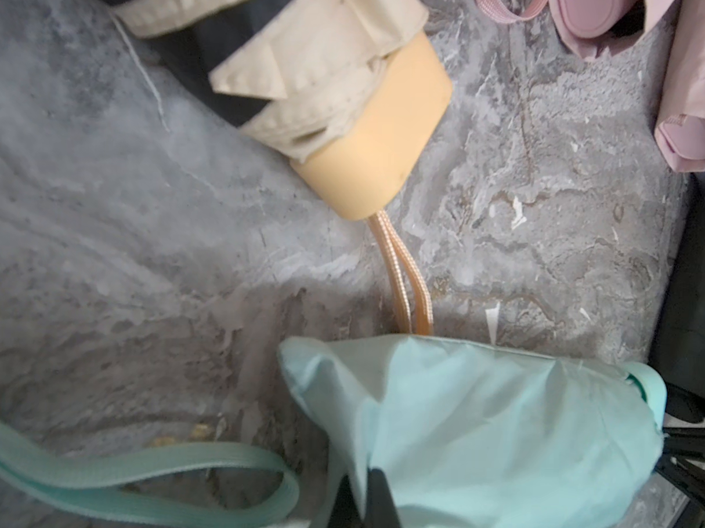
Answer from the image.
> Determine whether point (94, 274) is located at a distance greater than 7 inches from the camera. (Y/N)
N
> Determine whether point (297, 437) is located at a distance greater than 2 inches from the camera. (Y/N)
Y
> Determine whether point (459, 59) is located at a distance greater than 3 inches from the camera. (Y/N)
Y
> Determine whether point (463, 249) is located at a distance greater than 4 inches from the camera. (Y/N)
Y
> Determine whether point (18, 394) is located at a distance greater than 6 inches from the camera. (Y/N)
N
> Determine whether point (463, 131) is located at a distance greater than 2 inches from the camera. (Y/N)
Y
